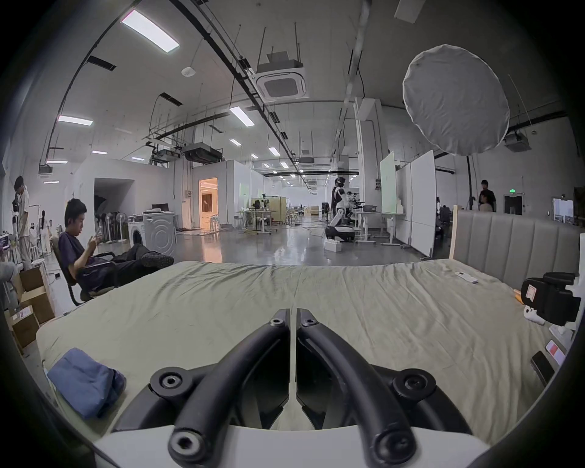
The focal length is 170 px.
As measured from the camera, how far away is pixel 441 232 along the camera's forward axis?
151.16 inches

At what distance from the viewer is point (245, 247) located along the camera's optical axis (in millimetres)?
3888

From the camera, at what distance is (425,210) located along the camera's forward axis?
2432 mm

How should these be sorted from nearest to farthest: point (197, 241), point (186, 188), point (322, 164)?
point (197, 241), point (186, 188), point (322, 164)

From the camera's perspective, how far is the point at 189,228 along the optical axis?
672.1 centimetres

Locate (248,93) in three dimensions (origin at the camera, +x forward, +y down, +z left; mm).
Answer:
(3128, -3322, 1052)

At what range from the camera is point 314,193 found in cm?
738.5

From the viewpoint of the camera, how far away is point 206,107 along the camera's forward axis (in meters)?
4.51

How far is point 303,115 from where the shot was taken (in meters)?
6.01

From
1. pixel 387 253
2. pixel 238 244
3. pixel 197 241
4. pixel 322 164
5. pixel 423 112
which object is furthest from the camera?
pixel 322 164

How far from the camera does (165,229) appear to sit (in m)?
2.13

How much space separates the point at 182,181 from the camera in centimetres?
630.9

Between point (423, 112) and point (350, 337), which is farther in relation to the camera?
point (423, 112)

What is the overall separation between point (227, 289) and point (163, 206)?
7323 millimetres

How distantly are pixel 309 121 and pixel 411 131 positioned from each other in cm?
441.1

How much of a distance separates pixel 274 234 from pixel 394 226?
3.58 m

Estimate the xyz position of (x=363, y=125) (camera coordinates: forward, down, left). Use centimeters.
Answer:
(519.8, -398.6, -258.4)

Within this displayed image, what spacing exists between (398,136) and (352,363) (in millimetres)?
8042

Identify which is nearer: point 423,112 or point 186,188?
point 423,112

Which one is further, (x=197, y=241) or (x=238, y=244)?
(x=197, y=241)

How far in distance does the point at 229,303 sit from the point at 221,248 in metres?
3.54

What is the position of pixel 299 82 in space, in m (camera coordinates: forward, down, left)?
(2.434, -2.870, -0.134)

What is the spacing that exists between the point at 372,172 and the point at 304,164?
11.037 ft
